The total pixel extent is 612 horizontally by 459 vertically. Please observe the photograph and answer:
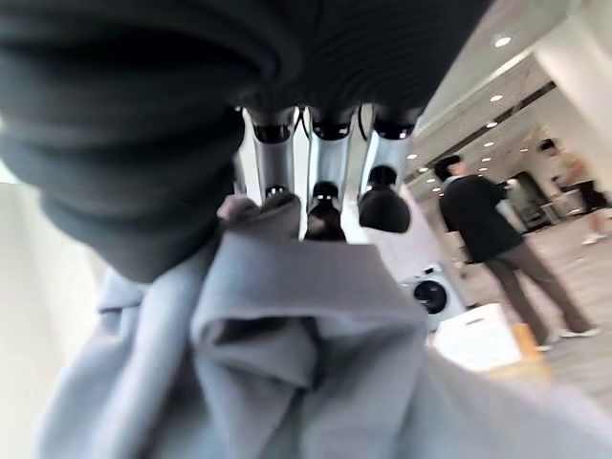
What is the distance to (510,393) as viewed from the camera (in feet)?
0.310

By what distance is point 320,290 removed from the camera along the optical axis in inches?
2.64

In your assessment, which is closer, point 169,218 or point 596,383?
point 169,218

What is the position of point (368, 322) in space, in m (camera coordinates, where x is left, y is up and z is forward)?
(-0.017, -0.018, 0.068)

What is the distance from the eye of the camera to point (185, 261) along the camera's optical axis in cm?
7.0

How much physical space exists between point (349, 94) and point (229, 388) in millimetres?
75

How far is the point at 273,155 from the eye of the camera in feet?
0.393

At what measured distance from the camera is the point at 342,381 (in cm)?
6.8

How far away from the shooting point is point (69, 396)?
0.073 meters

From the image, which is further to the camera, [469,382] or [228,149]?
[469,382]

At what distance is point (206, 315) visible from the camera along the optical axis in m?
0.062

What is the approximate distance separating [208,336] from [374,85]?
70 millimetres

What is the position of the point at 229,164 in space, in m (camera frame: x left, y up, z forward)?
(0.014, 0.018, 0.068)

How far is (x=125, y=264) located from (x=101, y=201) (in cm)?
1.7

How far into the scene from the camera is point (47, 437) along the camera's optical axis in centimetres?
7.1

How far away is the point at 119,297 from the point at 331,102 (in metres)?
0.076

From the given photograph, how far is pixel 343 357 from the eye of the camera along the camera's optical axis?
2.74 inches

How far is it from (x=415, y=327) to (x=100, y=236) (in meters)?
0.072

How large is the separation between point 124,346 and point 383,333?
6.3cm

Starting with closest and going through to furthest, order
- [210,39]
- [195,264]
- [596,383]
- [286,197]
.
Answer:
[210,39] < [195,264] < [286,197] < [596,383]

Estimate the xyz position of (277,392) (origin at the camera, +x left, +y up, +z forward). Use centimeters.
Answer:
(0.3, -3.3, 6.8)

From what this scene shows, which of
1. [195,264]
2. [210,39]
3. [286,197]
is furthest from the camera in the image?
[286,197]

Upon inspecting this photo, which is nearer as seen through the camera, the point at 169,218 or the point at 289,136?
the point at 169,218
